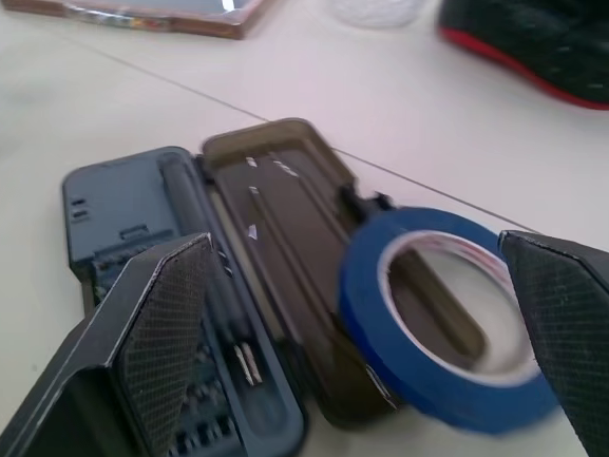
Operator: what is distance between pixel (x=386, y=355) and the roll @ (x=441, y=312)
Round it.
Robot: 5 centimeters
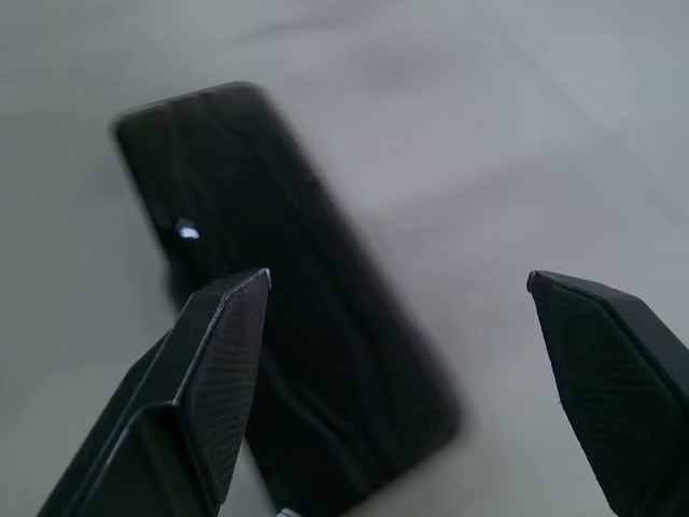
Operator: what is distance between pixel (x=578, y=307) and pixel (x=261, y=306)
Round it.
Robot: 6 centimeters
